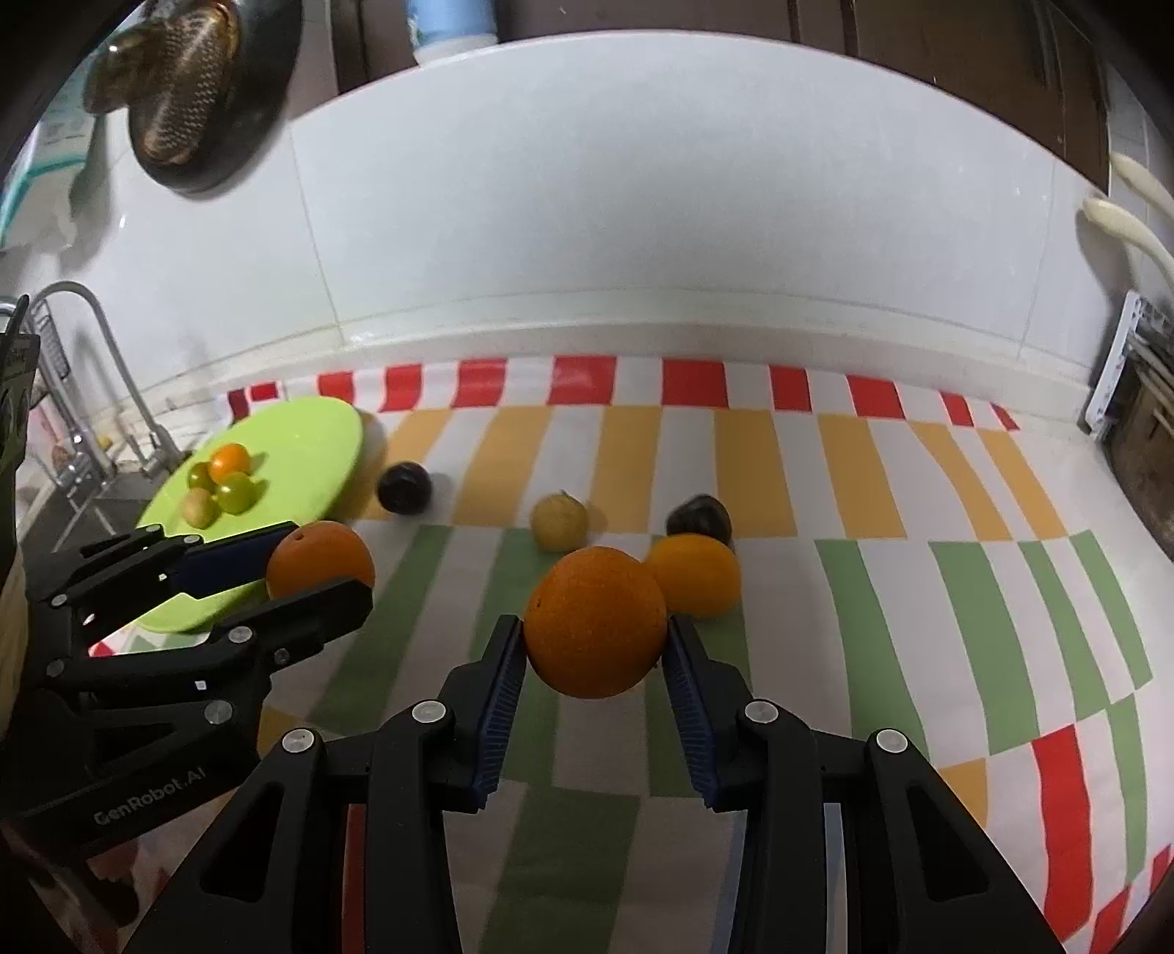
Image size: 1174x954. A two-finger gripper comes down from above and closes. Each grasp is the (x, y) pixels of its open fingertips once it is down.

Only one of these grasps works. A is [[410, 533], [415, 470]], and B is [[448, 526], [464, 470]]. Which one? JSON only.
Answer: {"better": "A", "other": "misses"}

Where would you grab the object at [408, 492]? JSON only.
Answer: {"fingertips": [[373, 506], [448, 494]]}

